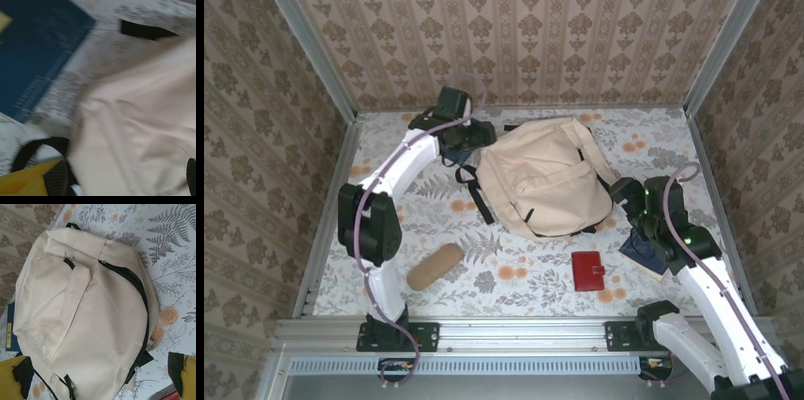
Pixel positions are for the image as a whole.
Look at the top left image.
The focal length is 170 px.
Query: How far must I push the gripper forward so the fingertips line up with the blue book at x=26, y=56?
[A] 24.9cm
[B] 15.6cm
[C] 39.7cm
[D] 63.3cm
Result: [B] 15.6cm
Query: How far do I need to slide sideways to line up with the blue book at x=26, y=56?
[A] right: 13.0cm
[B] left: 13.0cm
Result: [B] left: 13.0cm
